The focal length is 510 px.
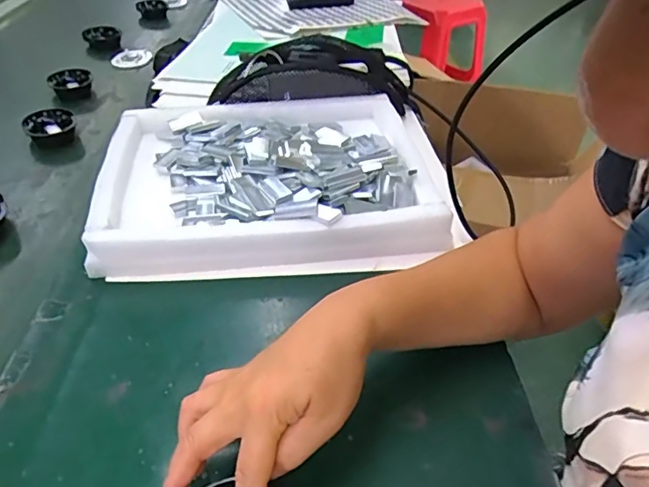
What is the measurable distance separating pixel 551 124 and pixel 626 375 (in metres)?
1.41

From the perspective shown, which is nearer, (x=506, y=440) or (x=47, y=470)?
(x=47, y=470)

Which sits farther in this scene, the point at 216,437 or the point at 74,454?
the point at 74,454

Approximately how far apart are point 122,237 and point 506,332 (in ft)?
1.12

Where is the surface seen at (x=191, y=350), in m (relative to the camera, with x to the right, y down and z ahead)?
(-0.111, 0.089, 0.419)

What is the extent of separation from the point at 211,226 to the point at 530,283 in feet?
0.92

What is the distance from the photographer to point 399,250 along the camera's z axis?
51.8cm

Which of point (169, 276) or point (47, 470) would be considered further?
point (169, 276)

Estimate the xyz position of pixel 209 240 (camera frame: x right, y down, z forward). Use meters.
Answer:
(-0.108, -0.003, 0.474)

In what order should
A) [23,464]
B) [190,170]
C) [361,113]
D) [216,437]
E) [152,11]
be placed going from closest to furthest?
[216,437] → [23,464] → [190,170] → [361,113] → [152,11]

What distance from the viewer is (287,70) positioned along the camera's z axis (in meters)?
0.68

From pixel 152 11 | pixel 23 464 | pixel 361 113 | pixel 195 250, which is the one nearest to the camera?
pixel 23 464

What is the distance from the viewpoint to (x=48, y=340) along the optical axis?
1.377 ft

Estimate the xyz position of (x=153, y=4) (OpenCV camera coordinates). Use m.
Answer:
(-0.389, -0.543, 1.145)

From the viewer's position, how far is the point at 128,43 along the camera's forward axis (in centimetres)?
98.4

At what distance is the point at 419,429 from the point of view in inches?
14.74

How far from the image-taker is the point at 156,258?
479mm

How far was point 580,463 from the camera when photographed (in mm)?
244

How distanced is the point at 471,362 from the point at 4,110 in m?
1.21

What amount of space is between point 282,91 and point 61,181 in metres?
0.31

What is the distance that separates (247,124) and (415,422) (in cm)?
43.1

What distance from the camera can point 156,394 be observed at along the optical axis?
0.39 metres

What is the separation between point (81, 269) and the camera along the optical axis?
480 millimetres
